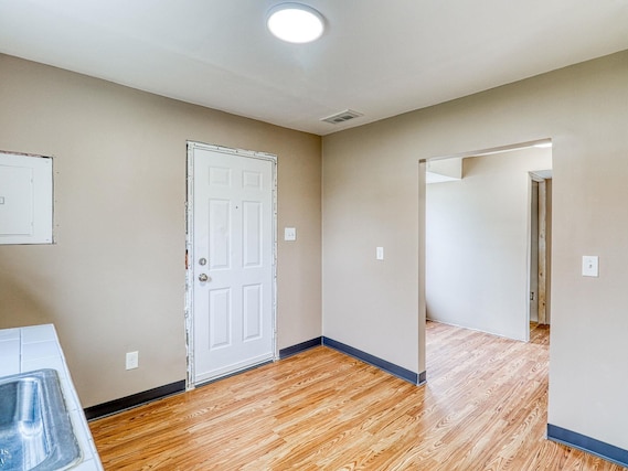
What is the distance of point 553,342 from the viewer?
206 centimetres

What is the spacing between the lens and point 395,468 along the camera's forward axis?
187cm

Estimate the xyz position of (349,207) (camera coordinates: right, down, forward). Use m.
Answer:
(0.37, -0.28, 3.44)

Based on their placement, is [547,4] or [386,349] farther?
[386,349]

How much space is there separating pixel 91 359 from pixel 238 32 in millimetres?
2274

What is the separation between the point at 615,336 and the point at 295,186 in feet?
9.00

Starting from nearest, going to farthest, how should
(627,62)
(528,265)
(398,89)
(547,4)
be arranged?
(547,4), (627,62), (398,89), (528,265)

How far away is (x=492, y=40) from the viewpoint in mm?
1735

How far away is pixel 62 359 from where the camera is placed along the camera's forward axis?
1228 millimetres

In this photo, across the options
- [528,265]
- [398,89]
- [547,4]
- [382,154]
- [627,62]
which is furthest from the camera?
[528,265]

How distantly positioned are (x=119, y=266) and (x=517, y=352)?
3.84 m

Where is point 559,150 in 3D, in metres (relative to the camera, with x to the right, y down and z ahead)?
(1.52, -0.53, 2.02)

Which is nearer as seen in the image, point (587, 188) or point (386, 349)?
point (587, 188)

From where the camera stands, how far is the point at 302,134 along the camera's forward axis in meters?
3.55

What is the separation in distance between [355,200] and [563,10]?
83.5 inches

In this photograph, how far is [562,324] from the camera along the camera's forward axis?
2.02m

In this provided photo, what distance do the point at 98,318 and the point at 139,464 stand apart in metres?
0.98

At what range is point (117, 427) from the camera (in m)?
2.28

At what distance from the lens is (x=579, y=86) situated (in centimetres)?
195

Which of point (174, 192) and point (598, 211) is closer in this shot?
point (598, 211)

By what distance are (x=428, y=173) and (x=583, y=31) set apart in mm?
2465

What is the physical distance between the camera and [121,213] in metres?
2.45

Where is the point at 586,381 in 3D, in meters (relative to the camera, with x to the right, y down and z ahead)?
(1.63, 0.87, 1.94)
